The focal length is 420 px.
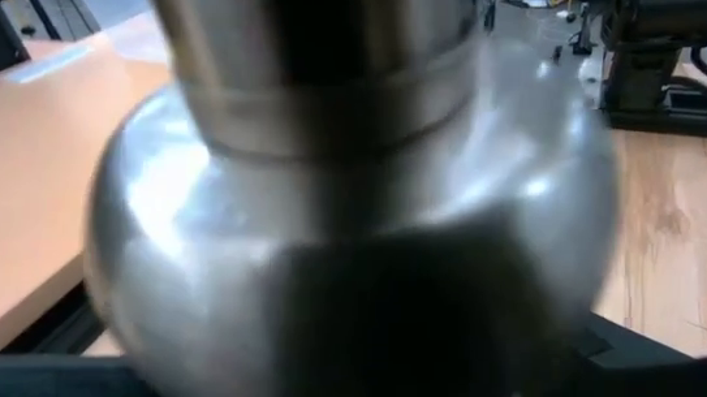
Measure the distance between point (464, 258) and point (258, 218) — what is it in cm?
2.6

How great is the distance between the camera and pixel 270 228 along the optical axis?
5.2cm

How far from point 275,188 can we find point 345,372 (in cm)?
2.4

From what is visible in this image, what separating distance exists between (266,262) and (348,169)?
0.59 inches

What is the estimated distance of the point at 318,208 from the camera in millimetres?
52

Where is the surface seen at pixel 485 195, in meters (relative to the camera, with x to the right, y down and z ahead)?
(0.016, 0.000, 0.052)

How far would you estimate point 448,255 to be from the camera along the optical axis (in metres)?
0.050

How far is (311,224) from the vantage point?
51 mm

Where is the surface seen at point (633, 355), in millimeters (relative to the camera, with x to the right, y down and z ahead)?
(38, 21, 56)

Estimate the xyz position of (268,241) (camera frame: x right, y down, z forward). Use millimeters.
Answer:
(-10, 5, 51)

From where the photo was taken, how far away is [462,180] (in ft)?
0.173

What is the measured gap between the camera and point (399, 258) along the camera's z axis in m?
0.050

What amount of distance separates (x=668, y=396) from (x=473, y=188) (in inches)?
1.19

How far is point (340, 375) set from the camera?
0.156 feet

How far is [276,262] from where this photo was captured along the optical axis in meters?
0.050

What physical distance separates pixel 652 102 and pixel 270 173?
1.624ft

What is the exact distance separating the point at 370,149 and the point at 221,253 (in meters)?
0.022

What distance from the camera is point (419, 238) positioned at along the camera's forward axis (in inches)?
1.98
